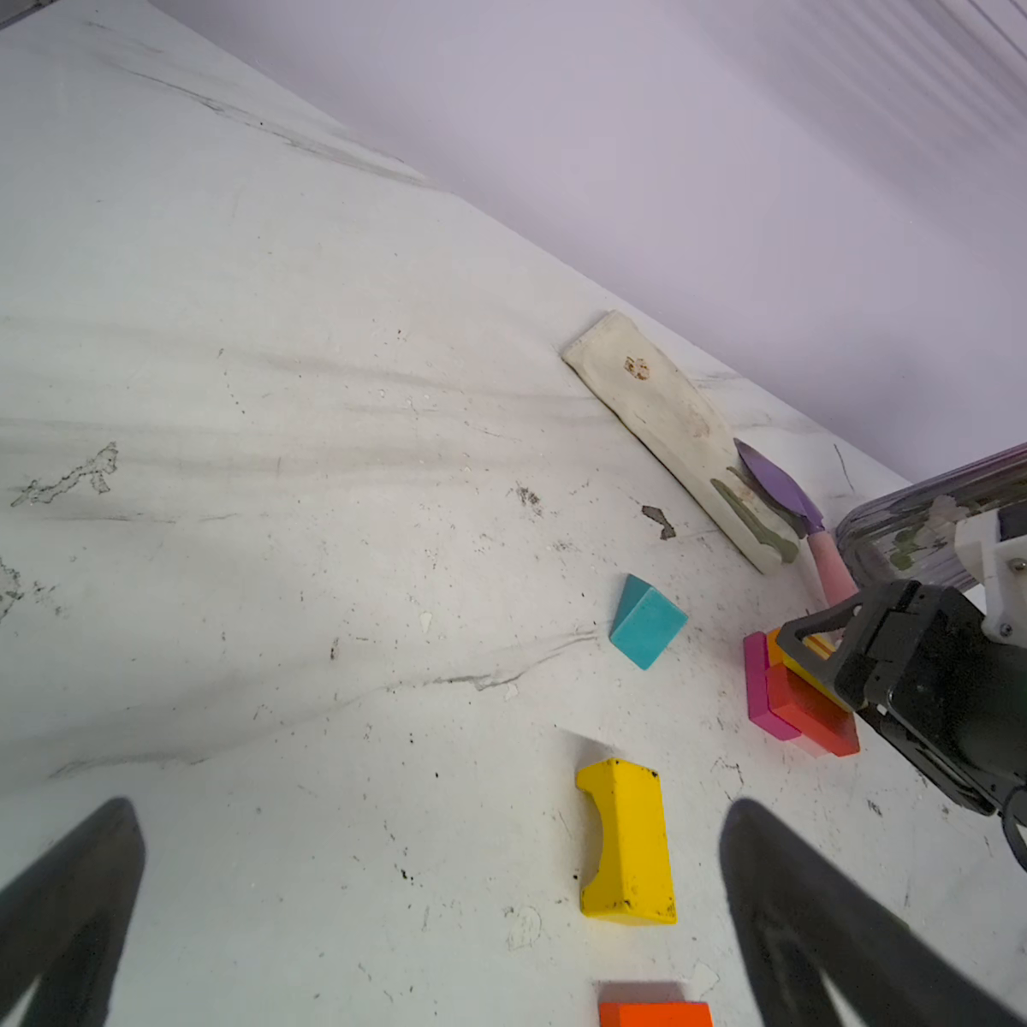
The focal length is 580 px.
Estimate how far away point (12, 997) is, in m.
0.067
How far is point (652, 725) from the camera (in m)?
0.330
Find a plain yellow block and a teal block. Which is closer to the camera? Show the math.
Plain yellow block: at (632, 889), depth ≈ 24.1 cm
Teal block: at (649, 622), depth ≈ 34.7 cm
Compare the depths: 24.1 < 34.7
Closer: plain yellow block
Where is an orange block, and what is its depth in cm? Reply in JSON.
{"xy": [808, 711], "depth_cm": 35.6}
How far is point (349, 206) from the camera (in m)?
0.455
